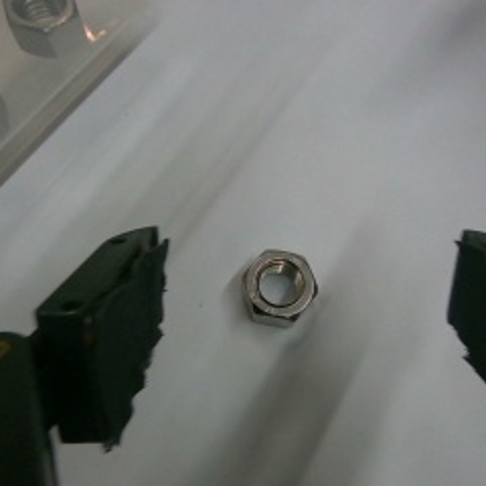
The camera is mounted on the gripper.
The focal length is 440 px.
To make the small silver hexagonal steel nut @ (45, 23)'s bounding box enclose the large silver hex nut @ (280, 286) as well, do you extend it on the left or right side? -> Right
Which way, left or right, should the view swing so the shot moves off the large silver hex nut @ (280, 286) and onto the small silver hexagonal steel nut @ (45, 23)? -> Left
